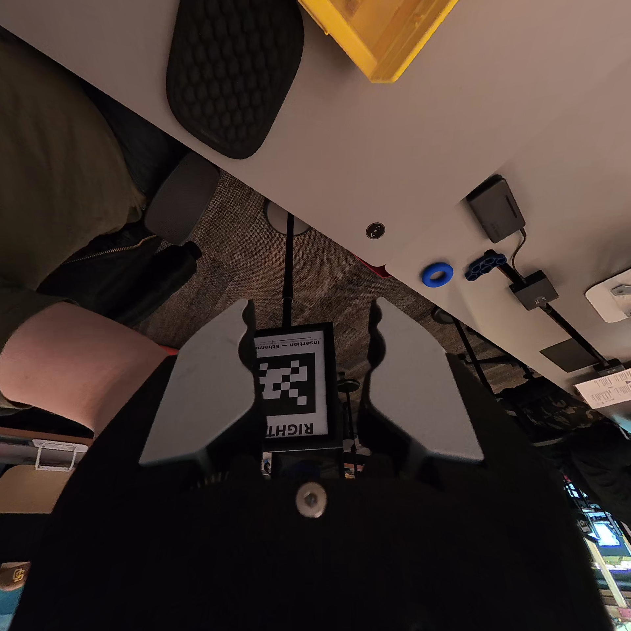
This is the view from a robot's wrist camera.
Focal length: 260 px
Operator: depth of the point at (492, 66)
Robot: I'd say 32.4 cm.
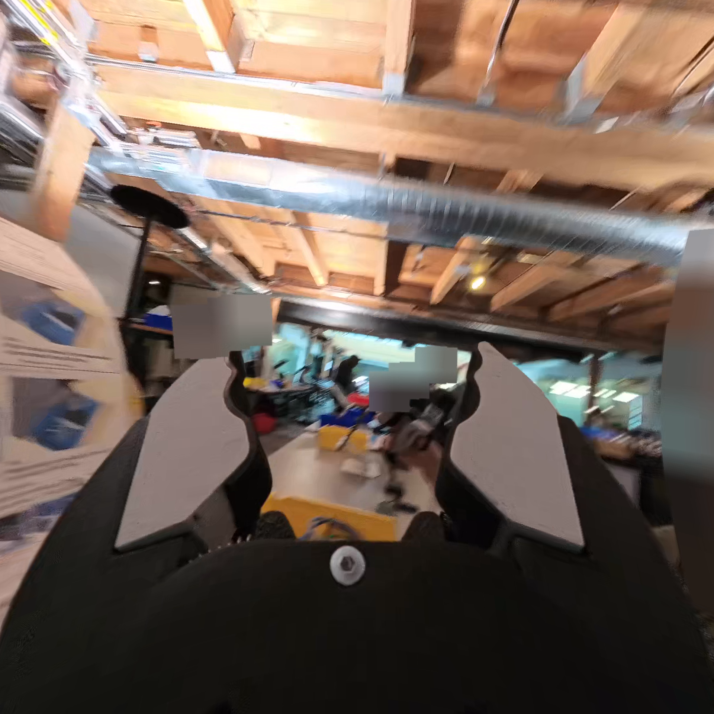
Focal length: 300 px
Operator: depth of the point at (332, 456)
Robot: I'd say 158.4 cm.
